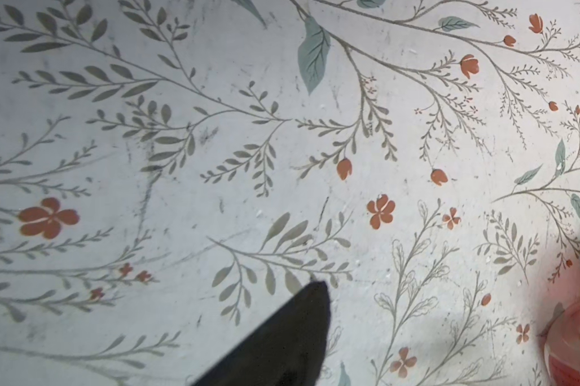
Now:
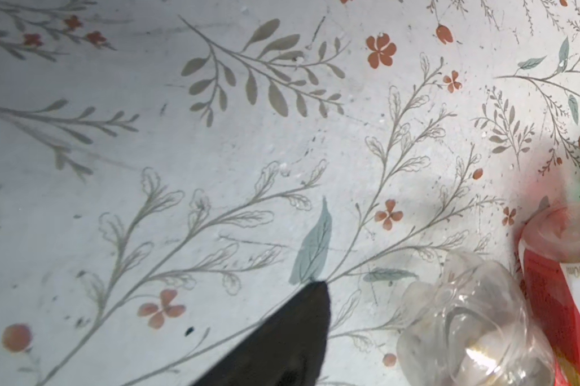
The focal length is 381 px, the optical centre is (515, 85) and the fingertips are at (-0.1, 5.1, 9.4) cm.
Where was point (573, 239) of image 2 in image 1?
out of view
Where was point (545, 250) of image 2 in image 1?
[569, 358]
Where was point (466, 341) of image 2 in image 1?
out of view
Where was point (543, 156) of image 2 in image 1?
[551, 263]
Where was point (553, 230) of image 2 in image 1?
[577, 334]
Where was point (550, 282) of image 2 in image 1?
out of view
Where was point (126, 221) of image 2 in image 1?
out of view
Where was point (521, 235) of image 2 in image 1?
[544, 343]
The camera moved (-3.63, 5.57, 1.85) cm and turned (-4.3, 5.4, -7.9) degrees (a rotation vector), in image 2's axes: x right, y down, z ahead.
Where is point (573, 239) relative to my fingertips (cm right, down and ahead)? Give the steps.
Same point in image 1: out of view, so can't triangulate
Depth: about 22.6 cm
Right of the camera: about 3.4 cm
Down from the camera: about 8.5 cm
Offset = (right, down, depth) - fingertips = (3.4, 8.5, 22.6) - (-0.1, 5.1, 9.4) = (3.5, 3.4, 13.2) cm
Would the fingertips close on that exact spot? no
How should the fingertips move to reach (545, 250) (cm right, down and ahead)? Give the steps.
Same point in image 1: (569, 358)
Lens distortion: small, but non-square pixels can throw off triangulation
Depth: about 22.3 cm
Right of the camera: about 1.7 cm
Down from the camera: about 9.1 cm
Offset = (right, down, depth) - fingertips = (1.7, 9.1, 22.3) - (-0.1, 5.1, 9.4) = (1.8, 4.0, 12.9) cm
Would the fingertips close on that exact spot? no
